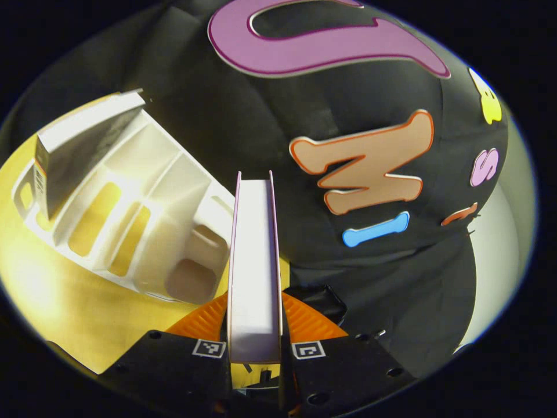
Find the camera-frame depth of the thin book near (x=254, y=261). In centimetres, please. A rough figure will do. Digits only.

10

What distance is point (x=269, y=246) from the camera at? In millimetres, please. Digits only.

112

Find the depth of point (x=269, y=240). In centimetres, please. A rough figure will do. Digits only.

11

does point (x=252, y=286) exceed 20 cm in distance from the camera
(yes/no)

no

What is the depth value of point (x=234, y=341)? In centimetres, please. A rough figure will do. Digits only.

7

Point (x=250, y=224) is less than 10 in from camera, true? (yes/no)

yes

